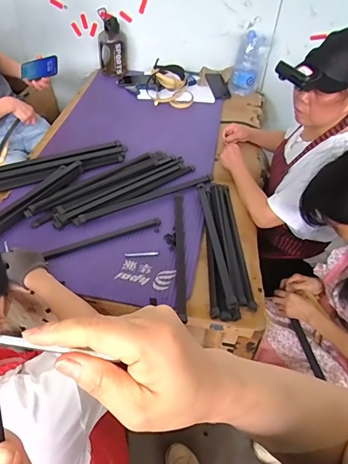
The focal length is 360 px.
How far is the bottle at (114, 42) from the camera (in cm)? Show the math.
Endpoints: (104, 7), (106, 74)
Actual size ≈ 30.6 cm
Apparent size = √((106 - 104)² + (74 - 7)²) = 67 px
Distance = focal length × actual size / apparent size = 360 × 30.6 / 67 = 164.4 cm
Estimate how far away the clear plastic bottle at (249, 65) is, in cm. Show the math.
Endpoints: (258, 33), (239, 94)
Actual size ≈ 28.4 cm
Apparent size = √((258 - 239)² + (94 - 33)²) = 64 px
Distance = focal length × actual size / apparent size = 360 × 28.4 / 64 = 159.8 cm
